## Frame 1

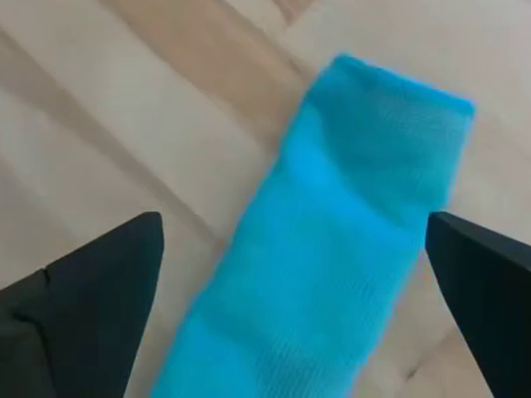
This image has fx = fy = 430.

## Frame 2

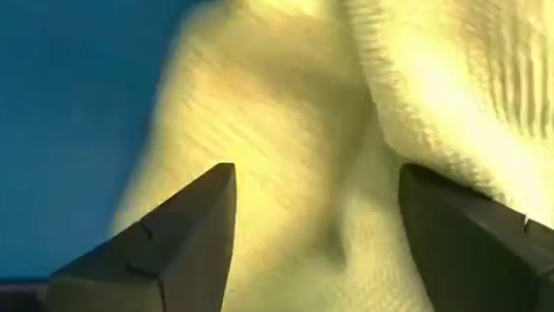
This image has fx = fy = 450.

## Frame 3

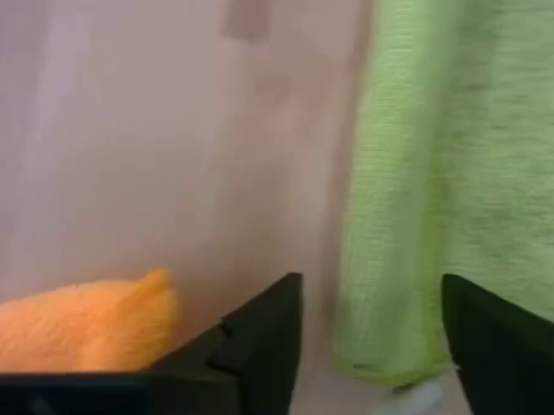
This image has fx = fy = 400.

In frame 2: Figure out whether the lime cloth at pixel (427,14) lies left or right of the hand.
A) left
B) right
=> B) right
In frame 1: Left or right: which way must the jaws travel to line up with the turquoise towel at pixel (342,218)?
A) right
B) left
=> A) right
